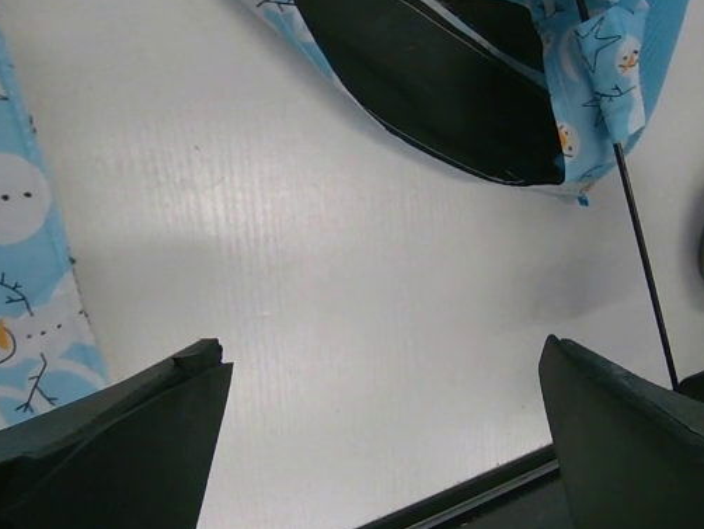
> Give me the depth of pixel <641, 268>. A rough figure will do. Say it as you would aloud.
Seventeen inches.
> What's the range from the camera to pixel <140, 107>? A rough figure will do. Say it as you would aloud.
Ten inches.
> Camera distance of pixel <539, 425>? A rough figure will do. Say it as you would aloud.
Sixteen inches.
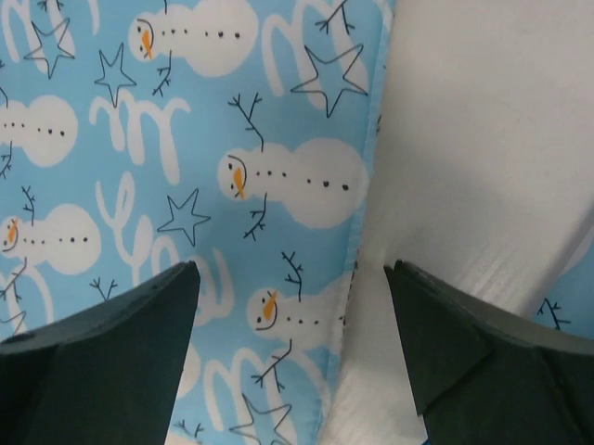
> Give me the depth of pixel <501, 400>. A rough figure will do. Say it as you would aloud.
Three inches.
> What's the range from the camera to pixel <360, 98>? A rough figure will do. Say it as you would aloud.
Five inches.
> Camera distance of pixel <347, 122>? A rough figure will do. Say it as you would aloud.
Five inches.
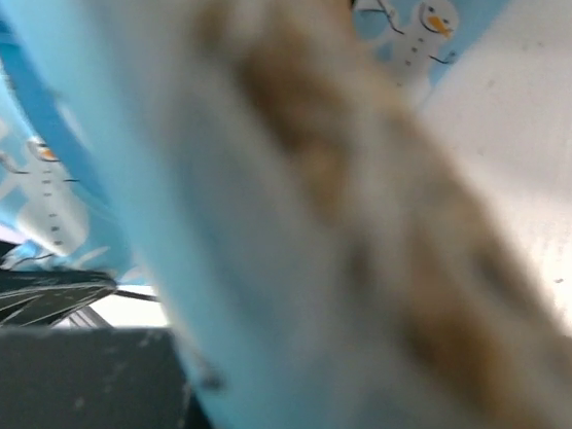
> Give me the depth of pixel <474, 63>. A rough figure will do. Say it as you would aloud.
Seven inches.
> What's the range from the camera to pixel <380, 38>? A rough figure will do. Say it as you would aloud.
Eight inches.
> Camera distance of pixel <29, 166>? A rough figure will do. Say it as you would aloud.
Six inches.
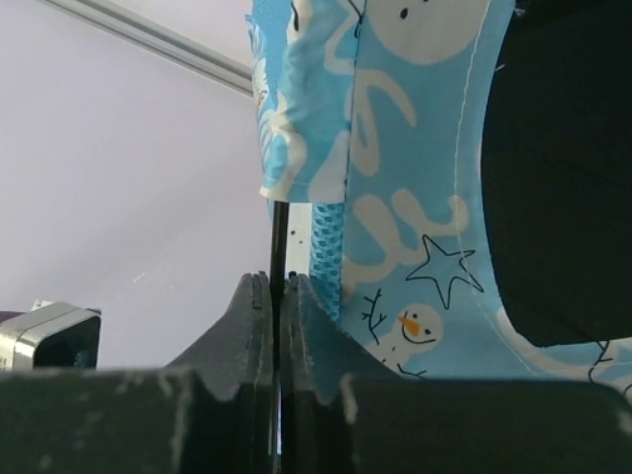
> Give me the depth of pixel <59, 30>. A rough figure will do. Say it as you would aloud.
Twenty-three inches.
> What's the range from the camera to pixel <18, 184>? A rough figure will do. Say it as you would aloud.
Twenty-two inches.
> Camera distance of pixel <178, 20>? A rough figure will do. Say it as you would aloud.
Twenty-four inches.
